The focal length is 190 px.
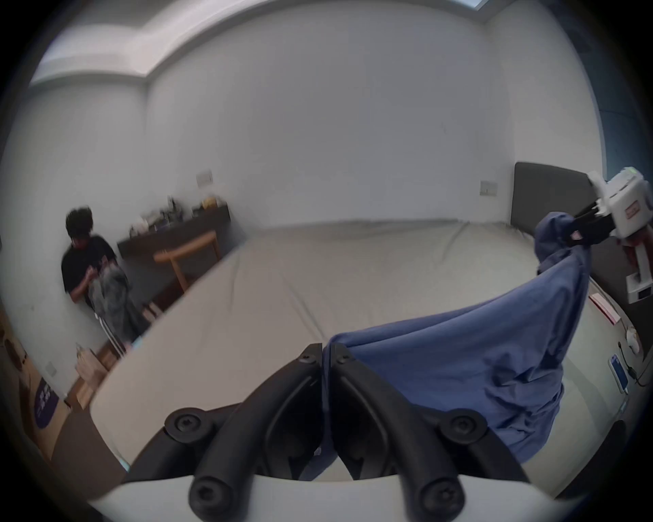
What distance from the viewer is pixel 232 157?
1195 millimetres

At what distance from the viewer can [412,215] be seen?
1230 millimetres

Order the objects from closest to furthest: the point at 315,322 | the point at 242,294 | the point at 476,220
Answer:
the point at 315,322
the point at 242,294
the point at 476,220

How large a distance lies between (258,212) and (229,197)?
28.4 centimetres

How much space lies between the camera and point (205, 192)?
1.34 m

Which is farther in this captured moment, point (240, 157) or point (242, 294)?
point (240, 157)

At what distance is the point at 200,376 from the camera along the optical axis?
34.4cm

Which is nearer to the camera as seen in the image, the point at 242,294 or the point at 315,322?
the point at 315,322

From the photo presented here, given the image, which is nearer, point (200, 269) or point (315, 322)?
point (315, 322)

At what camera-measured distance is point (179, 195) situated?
137.7 centimetres

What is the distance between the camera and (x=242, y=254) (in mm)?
995

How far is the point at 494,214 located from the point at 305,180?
1.46 metres

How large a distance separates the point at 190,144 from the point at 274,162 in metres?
0.84

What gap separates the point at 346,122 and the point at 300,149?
1.153 feet

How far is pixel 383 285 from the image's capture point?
60.9cm

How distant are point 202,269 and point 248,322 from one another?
2.760 ft

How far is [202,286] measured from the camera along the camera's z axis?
0.72m

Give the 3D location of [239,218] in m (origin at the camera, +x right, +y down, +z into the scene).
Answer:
(-0.695, -0.346, 1.412)

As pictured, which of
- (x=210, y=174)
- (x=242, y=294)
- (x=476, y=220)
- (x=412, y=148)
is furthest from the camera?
(x=210, y=174)

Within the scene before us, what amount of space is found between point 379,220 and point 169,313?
4.251ft

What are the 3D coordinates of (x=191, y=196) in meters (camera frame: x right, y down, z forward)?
(-1.187, -0.574, 1.369)

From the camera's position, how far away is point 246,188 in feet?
4.25

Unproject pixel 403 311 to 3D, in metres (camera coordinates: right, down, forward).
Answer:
(0.209, 0.136, 0.490)
